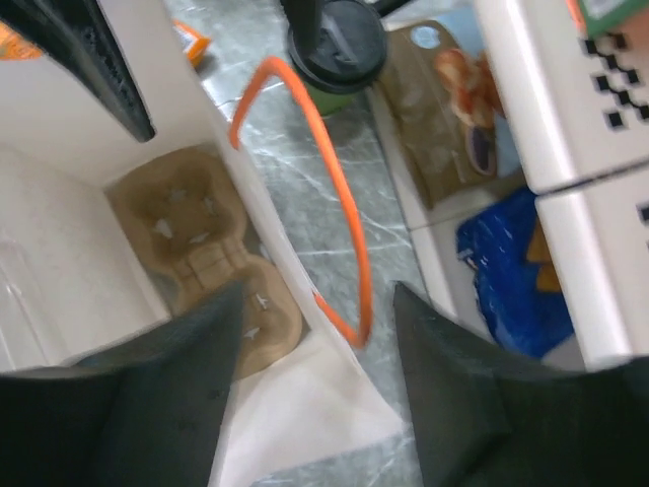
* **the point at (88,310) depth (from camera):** 22 cm
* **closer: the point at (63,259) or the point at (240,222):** the point at (63,259)
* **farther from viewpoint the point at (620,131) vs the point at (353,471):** the point at (353,471)
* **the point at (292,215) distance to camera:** 43 cm
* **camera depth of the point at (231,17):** 43 cm
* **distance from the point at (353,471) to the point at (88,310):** 33 cm
